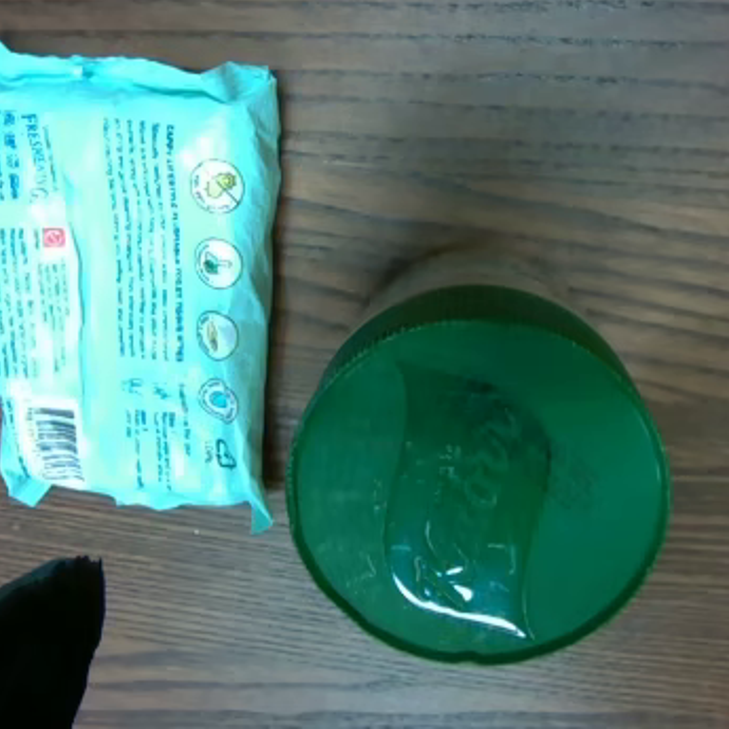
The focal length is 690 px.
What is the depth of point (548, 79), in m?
0.17
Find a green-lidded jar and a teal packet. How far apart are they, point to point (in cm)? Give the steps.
Green-lidded jar: at (476, 468), depth ≈ 10.5 cm
Teal packet: at (121, 144), depth ≈ 16.1 cm
Difference across the image ≈ 10.4 cm
Depth difference = 16.1 - 10.5 = 5.6 cm
Distance = sqrt(difference across the image^2 + depth difference^2) = sqrt(10.4^2 + 5.6^2) = 11.8 cm
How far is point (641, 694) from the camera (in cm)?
22.2
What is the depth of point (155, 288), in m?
0.17
